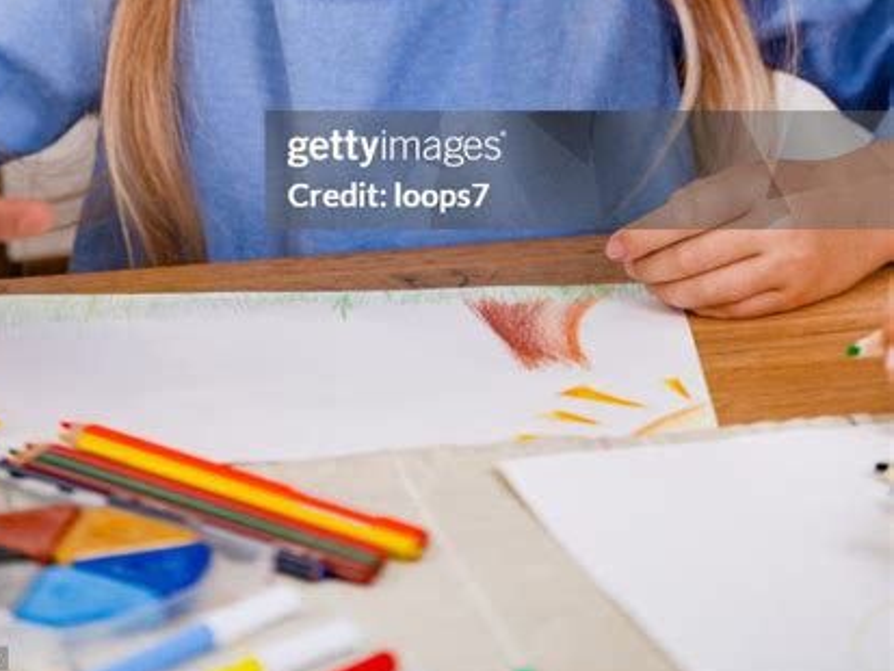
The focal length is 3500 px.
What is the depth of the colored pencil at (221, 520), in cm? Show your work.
Edges: (24, 455), (375, 578)
Real size across the line of sight: about 11.1 cm
Size in the image = sqrt((375 - 24)^2 + (578 - 455)^2) = 372 px
Distance from the camera = focal length * real size / size in the image = 3500 * 11.1 / 372 = 104.4 cm
